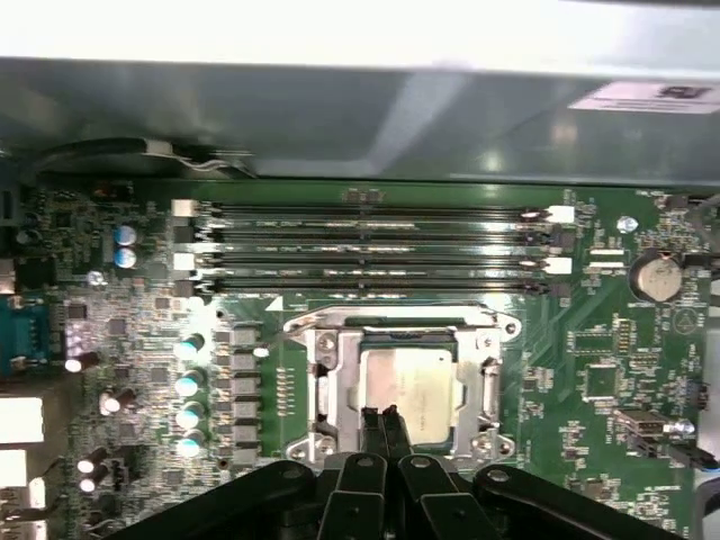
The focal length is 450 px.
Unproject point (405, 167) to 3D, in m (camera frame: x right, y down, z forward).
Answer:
(0.018, -0.042, 0.167)

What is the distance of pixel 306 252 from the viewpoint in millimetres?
191

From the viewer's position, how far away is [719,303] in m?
0.21

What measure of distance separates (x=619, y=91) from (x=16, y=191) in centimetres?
17.6

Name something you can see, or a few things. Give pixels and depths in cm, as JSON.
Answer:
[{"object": "metal-framed socket", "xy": [321, 389], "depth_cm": 19.4}, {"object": "cpu", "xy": [415, 389], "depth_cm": 19.3}]

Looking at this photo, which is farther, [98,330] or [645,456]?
[645,456]

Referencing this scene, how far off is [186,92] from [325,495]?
0.316 feet

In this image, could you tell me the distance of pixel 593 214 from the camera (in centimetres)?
20.0

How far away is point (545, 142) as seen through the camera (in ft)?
0.40

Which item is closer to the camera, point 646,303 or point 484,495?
point 484,495

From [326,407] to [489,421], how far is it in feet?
0.24

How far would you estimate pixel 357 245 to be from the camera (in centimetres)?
19.2

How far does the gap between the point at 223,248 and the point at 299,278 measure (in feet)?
0.11

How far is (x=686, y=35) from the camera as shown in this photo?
0.238 ft

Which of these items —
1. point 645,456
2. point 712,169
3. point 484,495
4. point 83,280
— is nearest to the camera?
point 484,495

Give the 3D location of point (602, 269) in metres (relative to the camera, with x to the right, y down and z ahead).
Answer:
(0.112, -0.004, 0.203)

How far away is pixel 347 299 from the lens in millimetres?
195

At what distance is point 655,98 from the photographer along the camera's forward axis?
8.3 cm
